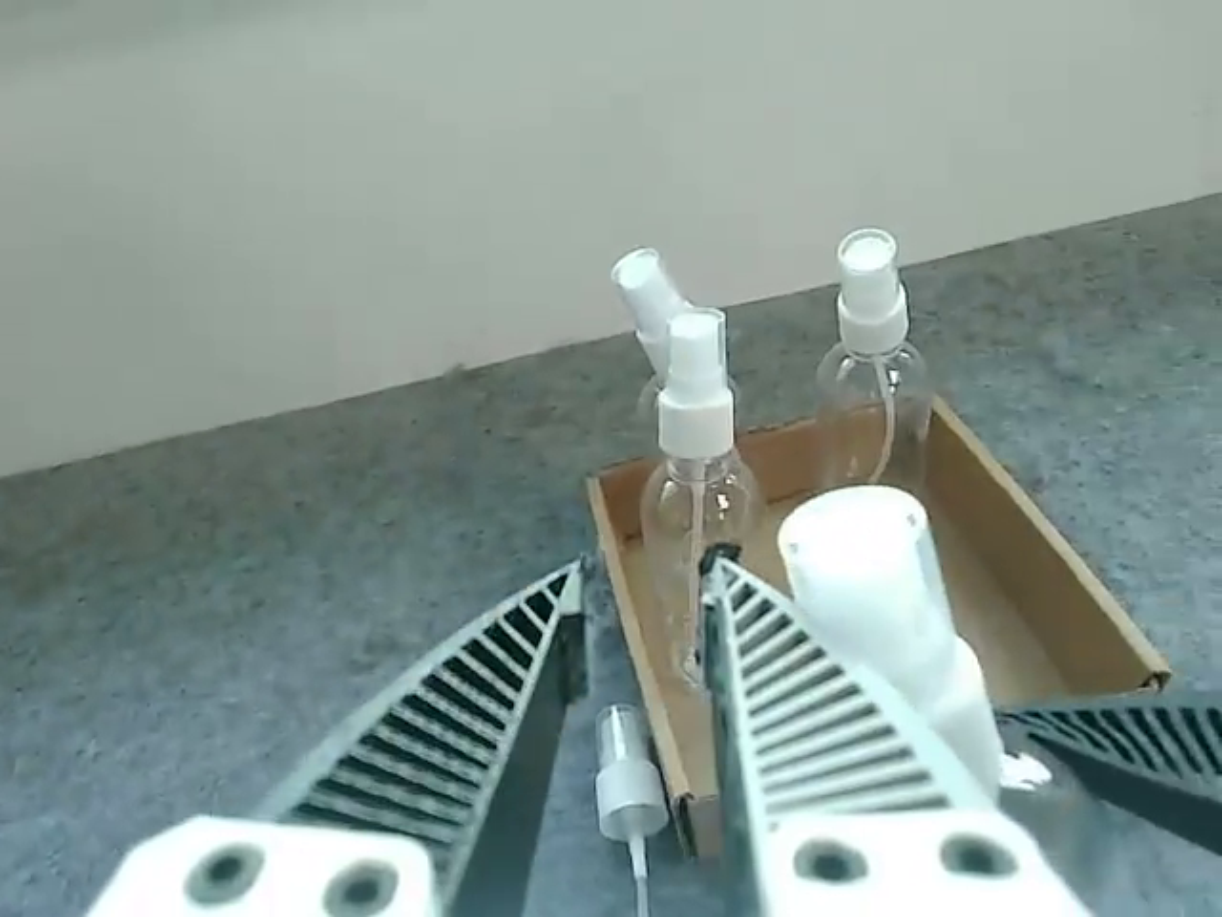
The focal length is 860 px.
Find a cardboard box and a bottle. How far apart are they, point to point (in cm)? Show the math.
Cardboard box: at (1051, 635), depth ≈ 30.6 cm
Bottle: at (701, 501), depth ≈ 27.2 cm
Gap in the image plane ≈ 13.6 cm
Depth gap = 30.6 - 27.2 = 3.4 cm
Straight-line distance = √(gap in the image plane² + depth gap²) = √(13.6² + 3.4²) = 14.0 cm
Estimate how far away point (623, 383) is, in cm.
48.2
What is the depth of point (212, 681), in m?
0.365
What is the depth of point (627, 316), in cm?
51.6
